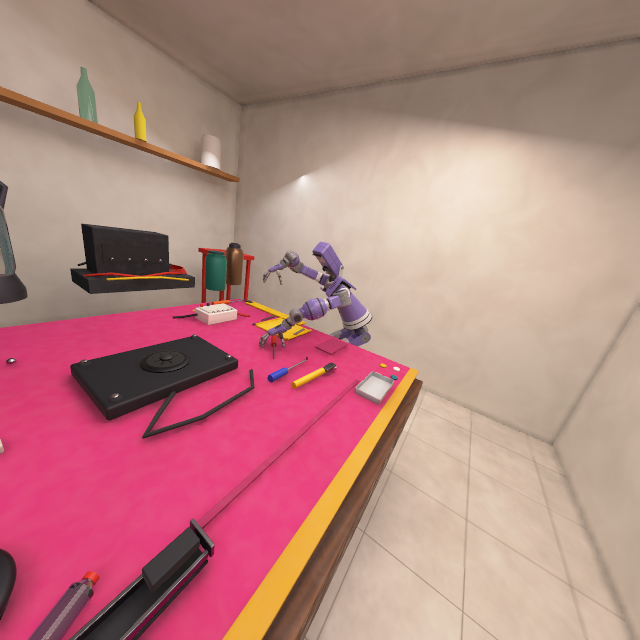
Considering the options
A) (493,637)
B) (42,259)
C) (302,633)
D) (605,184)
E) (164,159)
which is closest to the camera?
(302,633)

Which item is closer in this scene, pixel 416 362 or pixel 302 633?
pixel 302 633

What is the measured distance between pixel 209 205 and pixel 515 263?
3.682 metres

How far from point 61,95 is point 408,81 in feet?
10.053

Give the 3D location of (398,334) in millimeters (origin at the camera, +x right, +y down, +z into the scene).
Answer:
(880, 163, 2693)

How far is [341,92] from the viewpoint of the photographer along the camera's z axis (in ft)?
8.452

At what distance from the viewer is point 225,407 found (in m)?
0.868

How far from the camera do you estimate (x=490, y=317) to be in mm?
2203

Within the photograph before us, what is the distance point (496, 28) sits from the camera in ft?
5.366

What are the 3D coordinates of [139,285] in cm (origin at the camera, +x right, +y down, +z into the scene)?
(-142.6, -27.3, 189.7)

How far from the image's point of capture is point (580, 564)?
1.249 metres

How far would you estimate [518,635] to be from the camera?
96.2cm

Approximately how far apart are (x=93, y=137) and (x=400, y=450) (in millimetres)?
3895

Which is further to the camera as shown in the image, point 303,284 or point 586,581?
point 303,284

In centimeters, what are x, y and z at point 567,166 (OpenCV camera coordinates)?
(184.0, -114.1, 178.5)

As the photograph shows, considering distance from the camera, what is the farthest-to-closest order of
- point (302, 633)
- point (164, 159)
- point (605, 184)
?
1. point (164, 159)
2. point (605, 184)
3. point (302, 633)

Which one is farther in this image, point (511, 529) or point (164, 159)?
point (164, 159)

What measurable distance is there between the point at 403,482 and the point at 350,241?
2.344 m

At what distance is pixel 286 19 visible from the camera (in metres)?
1.862

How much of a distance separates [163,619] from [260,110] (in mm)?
4324

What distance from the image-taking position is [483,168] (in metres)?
2.048

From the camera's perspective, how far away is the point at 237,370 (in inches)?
43.39

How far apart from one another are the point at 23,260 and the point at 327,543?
3.320 meters
